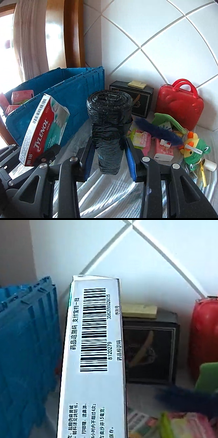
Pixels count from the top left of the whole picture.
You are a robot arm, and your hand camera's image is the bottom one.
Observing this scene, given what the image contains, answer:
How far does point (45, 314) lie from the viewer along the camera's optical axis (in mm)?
506

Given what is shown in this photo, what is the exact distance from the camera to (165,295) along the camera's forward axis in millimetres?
739

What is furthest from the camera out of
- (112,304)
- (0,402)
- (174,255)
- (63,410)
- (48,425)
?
(174,255)

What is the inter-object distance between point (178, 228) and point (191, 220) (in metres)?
0.047

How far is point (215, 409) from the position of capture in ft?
1.591

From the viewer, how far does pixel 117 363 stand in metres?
0.087

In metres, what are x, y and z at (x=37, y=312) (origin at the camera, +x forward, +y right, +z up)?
(0.459, -0.129, 0.034)

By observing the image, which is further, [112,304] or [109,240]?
[109,240]

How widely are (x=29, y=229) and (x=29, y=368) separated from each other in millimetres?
509

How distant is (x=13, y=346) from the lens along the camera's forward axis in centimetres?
34.5

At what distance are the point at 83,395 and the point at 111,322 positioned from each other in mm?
31

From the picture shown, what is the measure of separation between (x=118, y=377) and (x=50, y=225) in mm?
731

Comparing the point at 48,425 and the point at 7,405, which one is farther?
the point at 48,425

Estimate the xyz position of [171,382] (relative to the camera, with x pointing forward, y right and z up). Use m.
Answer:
(0.677, 0.171, -0.141)

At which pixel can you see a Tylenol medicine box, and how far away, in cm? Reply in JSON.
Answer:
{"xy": [91, 431], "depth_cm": 7.2}

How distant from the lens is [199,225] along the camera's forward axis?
655mm

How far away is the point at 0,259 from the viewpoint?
2.494ft

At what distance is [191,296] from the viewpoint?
0.726 metres
